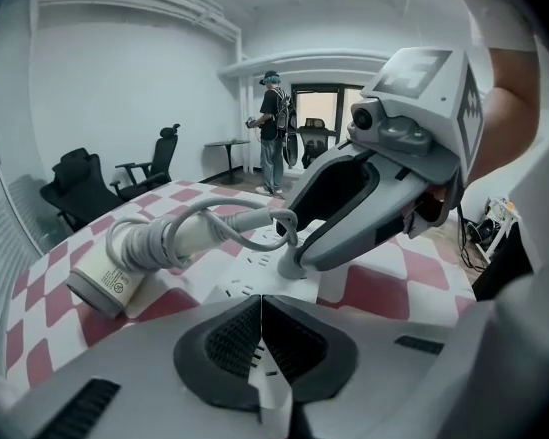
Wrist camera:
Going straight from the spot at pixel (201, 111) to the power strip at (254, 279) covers 299 cm.
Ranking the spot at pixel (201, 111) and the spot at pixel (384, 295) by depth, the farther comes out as the spot at pixel (201, 111).
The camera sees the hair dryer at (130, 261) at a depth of 10 cm.
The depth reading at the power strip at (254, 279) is 14 cm.
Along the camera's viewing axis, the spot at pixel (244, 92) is 240 cm out.
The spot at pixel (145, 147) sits 147 cm from the camera.
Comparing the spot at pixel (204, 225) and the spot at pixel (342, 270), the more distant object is the spot at pixel (342, 270).
